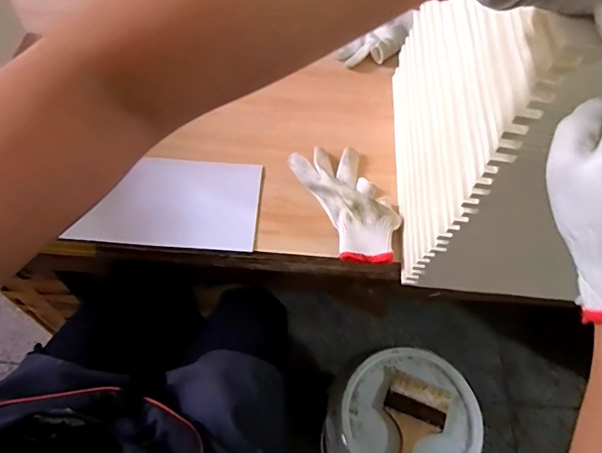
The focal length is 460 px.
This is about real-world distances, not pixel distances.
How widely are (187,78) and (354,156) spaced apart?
17.41 inches

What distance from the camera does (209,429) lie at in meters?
0.564

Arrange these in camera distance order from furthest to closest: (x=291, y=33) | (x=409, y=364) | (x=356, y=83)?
(x=409, y=364), (x=356, y=83), (x=291, y=33)

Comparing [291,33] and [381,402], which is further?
[381,402]

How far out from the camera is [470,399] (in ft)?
2.676

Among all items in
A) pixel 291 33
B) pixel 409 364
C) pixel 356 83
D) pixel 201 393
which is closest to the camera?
pixel 291 33

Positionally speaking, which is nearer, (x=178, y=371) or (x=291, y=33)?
(x=291, y=33)

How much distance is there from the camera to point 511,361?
1.269 m

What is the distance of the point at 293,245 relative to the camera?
57.8 cm

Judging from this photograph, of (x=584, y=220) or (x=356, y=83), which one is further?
(x=356, y=83)

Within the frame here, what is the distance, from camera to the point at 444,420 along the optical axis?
0.790 meters

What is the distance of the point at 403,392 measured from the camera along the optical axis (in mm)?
814

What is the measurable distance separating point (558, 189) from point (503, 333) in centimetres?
116.3

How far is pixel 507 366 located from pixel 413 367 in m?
0.563

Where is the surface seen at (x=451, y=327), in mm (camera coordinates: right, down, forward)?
(438, 293, 1343)

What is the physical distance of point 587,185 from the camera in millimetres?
241

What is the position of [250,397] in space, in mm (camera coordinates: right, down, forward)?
(-65, 217, 587)

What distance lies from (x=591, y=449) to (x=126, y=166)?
0.970 feet

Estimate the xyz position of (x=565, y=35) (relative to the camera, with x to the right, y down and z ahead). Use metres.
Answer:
(0.164, -0.118, 0.285)

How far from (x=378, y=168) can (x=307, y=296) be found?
76.4 cm

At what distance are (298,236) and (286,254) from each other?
0.028m

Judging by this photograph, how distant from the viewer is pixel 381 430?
2.594ft

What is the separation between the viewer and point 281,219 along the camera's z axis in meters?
0.598
